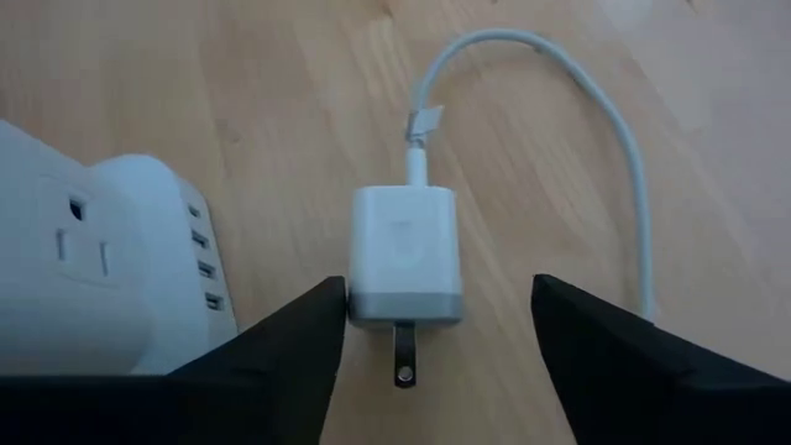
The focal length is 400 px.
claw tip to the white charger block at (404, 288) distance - 0.3 inches
